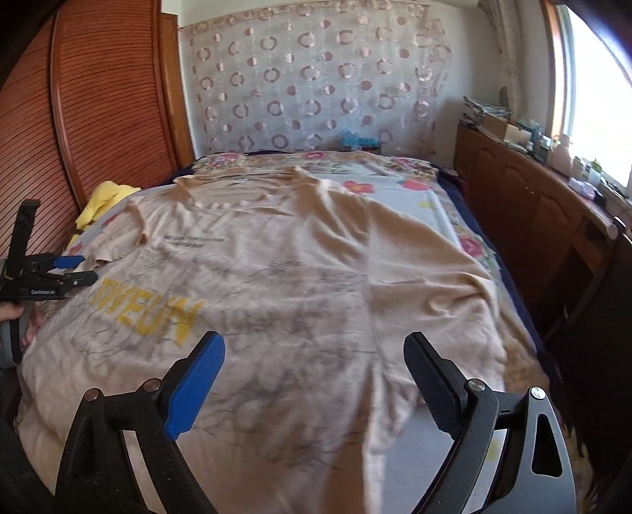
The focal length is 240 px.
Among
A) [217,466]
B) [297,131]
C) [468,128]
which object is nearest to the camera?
[217,466]

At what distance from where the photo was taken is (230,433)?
112mm

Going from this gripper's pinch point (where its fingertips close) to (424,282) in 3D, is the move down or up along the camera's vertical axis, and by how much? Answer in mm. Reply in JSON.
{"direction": "up", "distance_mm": 26}

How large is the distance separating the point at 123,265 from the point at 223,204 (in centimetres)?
16.7

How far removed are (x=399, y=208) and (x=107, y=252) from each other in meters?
0.404

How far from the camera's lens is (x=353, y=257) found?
0.708 feet

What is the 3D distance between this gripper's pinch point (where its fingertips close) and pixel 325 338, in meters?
0.029

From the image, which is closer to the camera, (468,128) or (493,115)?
(493,115)

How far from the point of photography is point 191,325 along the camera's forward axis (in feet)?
0.558

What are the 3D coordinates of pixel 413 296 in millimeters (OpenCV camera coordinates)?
(74, 21, 172)

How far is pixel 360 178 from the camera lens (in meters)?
0.372

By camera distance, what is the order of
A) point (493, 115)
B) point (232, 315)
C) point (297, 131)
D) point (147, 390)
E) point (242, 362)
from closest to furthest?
point (147, 390) < point (242, 362) < point (232, 315) < point (493, 115) < point (297, 131)

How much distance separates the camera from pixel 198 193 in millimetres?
376

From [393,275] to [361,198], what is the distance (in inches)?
4.48

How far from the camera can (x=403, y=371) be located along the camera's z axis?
13.4 centimetres

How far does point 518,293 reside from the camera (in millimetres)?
494

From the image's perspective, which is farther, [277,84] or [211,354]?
[277,84]

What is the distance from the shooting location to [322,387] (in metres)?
0.130

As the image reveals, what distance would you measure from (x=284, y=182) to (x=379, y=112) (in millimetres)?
1797

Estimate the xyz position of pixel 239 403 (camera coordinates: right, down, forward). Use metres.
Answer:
(-0.045, 0.081, 0.126)

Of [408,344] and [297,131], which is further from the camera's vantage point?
[297,131]

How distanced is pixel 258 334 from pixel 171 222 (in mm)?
253

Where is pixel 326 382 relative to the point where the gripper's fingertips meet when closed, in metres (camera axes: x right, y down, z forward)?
(0.006, 0.030, 0.003)

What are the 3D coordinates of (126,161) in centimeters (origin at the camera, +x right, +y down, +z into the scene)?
(-90.6, -51.6, 82.6)

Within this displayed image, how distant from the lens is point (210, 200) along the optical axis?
0.347 m

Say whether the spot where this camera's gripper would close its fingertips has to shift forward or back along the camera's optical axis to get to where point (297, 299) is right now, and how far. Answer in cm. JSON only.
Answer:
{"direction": "forward", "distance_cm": 5.5}

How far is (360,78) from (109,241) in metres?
2.004
